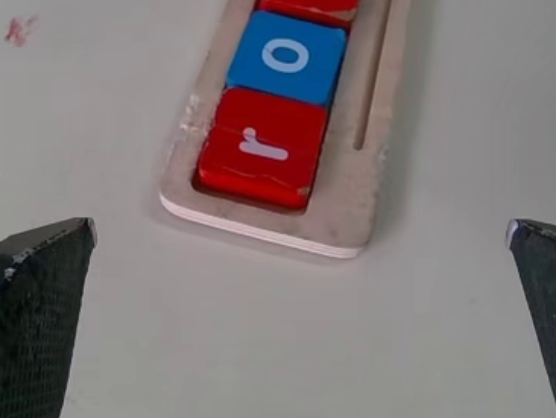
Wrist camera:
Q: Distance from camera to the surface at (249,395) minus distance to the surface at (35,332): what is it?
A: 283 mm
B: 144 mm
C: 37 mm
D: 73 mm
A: D
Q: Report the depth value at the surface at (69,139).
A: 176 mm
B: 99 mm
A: A
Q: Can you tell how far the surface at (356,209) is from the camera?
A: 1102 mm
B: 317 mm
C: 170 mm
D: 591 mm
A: C
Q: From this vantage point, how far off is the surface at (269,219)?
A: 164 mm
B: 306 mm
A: A
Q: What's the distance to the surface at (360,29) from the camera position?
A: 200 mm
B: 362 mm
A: A
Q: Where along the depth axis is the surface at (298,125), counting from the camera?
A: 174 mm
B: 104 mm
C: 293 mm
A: A
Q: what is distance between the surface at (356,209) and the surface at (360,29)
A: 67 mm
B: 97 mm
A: A
